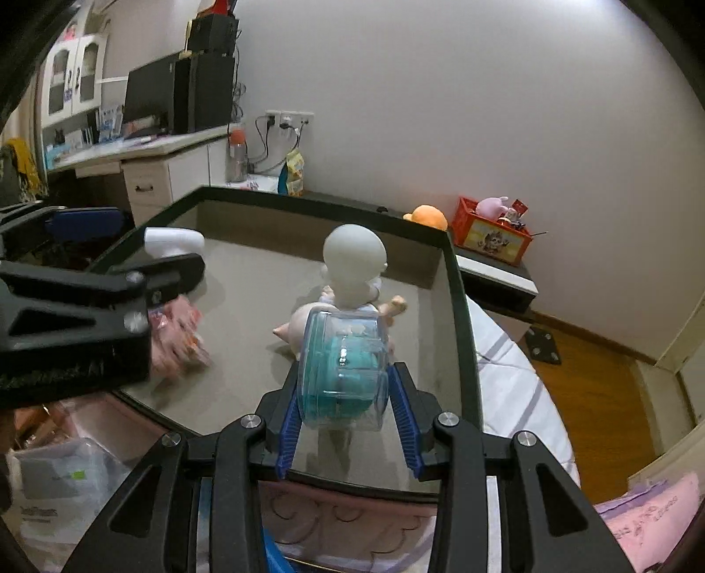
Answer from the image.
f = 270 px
pixel (400,233) z-depth - 10.2 in.
pixel (415,451) to pixel (334,319) straight line - 2.6 in.
range to pixel (415,451) - 2.7 in.
pixel (399,350) distance from lens - 8.0 in.
point-to-point distance pixel (399,350)–pixel (503,392) - 3.7 in.
pixel (503,392) distance from viewpoint - 7.2 in.
distant one of pixel (334,319), pixel (260,336) - Pixel (260,336).
estimated 3D distance, pixel (400,233) to pixel (260,336) - 6.4 in.
